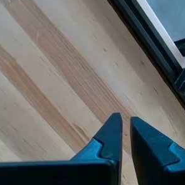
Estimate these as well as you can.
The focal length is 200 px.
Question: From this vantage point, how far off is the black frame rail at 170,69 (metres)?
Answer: 0.245 metres

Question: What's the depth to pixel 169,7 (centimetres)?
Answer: 122.1 centimetres

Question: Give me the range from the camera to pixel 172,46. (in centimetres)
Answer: 24.8 centimetres

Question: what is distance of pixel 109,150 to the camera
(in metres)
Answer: 0.067 metres

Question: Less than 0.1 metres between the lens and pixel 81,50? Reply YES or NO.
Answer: NO

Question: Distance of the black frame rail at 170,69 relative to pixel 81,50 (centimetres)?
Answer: 11.2 centimetres

